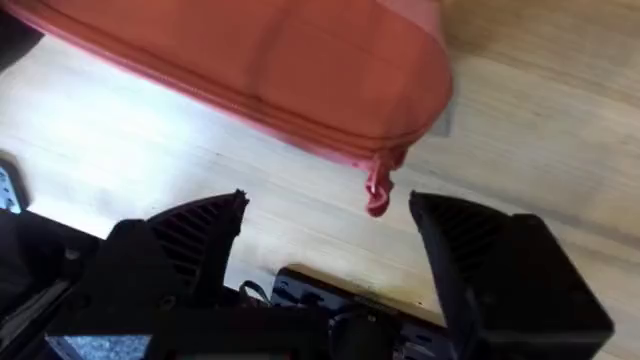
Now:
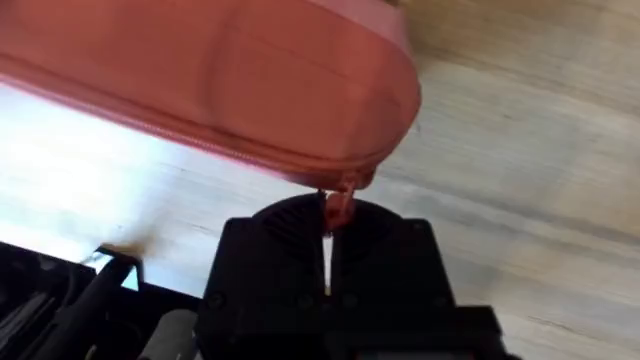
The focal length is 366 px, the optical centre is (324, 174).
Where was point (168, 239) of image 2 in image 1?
hidden
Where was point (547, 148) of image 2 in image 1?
[576, 149]
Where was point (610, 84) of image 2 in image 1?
out of view
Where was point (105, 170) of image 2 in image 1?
[145, 151]
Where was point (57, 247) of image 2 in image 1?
[93, 225]
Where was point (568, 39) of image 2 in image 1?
[602, 37]
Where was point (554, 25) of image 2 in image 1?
[588, 23]
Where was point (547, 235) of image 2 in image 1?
[574, 241]
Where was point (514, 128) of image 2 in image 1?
[543, 126]
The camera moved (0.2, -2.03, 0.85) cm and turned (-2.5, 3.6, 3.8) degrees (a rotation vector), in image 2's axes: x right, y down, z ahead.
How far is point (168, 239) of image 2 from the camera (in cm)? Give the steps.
Same point in image 1: hidden, so can't triangulate
Estimated depth ≈ 34.9 cm
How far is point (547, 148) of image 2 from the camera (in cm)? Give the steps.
Same point in image 1: (576, 149)
Lens distortion: small
Without the rotation = (576, 149) rotated by (2.5, -3.6, -3.8) degrees = (542, 119)
Shift in y = 119 - 148 = -29 px
Pixels from centre = 119 - 174 = -55 px
Depth = (focal length · move down - pixels from centre · move ahead) / shift = (366 · (-2.03) - (-55) · 0.85) / (-29) = (-742.98 - (-46.75)) / (-29) = -696.23 / (-29) = 24.0 cm
